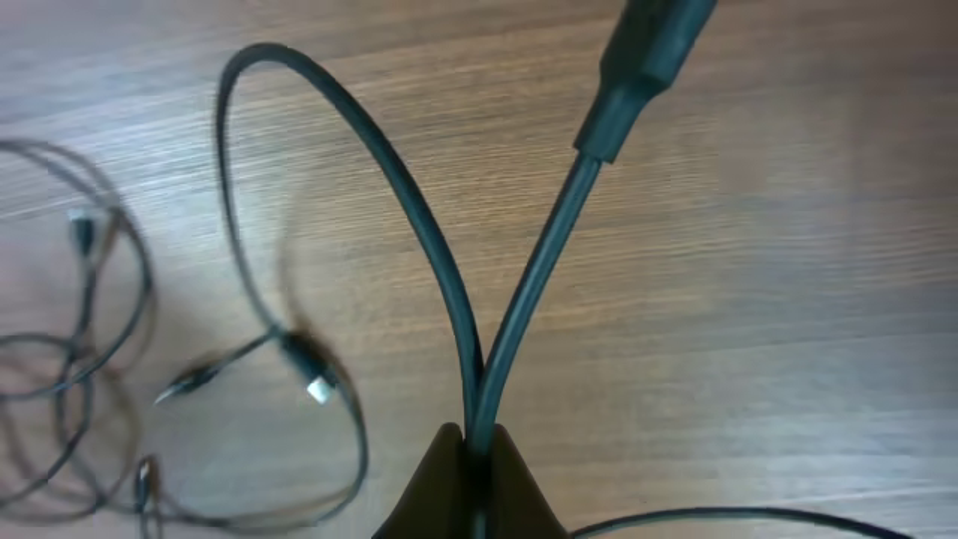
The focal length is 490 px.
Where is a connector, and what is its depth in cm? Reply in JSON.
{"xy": [660, 23], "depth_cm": 6.5}
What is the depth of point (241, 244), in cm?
26.4
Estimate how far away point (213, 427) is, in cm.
28.6
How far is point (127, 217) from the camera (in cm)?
26.5
